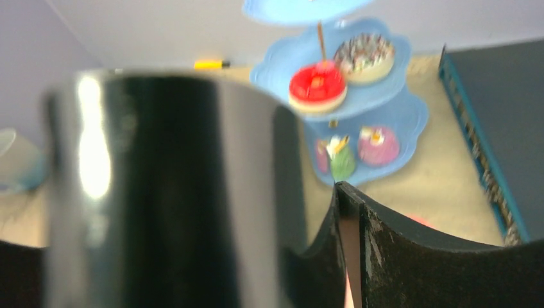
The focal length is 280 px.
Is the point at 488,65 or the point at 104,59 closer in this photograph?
the point at 488,65

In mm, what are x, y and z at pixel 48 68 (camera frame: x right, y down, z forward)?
(-547, -216, 657)

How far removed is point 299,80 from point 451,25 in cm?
34.5

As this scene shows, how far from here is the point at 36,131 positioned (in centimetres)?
63.9

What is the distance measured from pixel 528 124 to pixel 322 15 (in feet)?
0.896

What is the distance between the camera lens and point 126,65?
756 mm

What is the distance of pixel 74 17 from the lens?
666 mm

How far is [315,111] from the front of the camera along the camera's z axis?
1.032ft

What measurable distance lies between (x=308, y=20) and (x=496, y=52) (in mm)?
320

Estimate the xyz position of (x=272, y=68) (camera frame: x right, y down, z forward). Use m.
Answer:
(-0.006, -0.126, 0.392)

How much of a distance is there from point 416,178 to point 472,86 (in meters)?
0.150

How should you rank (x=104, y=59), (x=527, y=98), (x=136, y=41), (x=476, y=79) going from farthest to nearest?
(x=104, y=59)
(x=136, y=41)
(x=476, y=79)
(x=527, y=98)

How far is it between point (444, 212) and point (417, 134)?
0.111m

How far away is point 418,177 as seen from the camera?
35.6 centimetres

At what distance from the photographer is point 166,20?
611 mm

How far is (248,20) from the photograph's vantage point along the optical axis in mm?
565

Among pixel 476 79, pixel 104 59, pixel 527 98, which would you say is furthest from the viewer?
pixel 104 59

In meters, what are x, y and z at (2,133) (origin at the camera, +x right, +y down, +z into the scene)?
(-0.511, -0.048, 0.513)

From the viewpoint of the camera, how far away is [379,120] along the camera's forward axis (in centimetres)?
42.3

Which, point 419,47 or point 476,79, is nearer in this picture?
point 476,79

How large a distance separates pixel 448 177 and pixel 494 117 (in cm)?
8.9

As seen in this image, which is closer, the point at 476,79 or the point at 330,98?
the point at 330,98

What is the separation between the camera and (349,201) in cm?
11.0
